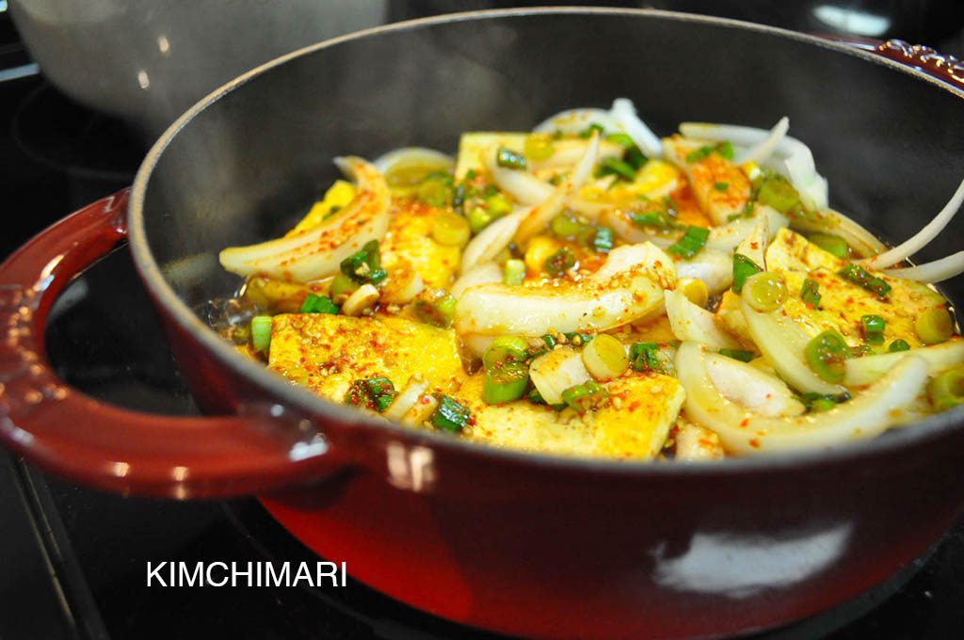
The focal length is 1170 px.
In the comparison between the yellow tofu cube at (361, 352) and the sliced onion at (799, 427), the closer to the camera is the sliced onion.
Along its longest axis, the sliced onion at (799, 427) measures 5.9 cm.
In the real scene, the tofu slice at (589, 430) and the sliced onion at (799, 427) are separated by 5.7 cm, point to point.
